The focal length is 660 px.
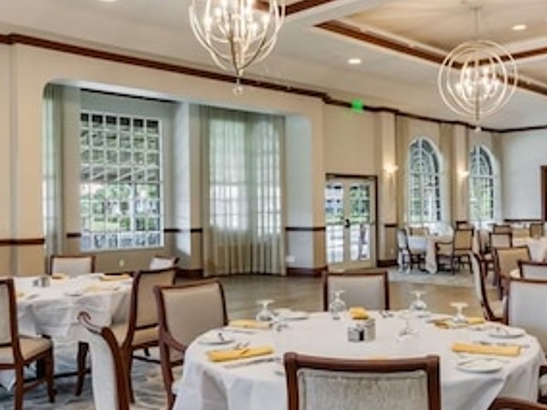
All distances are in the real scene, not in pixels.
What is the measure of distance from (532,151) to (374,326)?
16190mm

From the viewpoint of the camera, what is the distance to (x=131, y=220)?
1211 centimetres

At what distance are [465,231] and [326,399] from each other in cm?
1110

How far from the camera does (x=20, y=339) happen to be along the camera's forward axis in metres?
4.58

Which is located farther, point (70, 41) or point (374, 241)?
point (374, 241)

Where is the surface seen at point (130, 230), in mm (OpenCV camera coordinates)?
(-2552, 449, 12088)

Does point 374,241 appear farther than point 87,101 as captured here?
Yes

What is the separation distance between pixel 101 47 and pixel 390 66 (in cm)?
443

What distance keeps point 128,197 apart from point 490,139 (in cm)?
1086

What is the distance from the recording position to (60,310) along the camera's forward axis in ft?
15.9

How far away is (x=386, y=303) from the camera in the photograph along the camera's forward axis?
4.28 meters

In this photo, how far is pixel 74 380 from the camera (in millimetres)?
5470

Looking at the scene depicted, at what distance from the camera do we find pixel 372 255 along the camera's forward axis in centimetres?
1454

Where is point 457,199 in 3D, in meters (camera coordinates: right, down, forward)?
(4.63, -0.15, 16.38)

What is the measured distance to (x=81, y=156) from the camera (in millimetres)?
11364

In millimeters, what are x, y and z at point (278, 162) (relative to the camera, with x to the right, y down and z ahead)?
(114, -838, 13130)

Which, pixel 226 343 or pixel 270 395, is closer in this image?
pixel 270 395

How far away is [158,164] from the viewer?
1251 cm

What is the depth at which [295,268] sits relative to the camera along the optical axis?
1317 centimetres

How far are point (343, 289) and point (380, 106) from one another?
10.5 meters

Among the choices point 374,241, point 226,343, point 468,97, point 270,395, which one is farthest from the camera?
point 374,241

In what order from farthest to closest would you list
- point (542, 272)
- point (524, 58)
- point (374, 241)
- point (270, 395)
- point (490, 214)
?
point (490, 214) → point (374, 241) → point (524, 58) → point (542, 272) → point (270, 395)

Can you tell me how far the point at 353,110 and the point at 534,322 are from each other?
10.5 meters
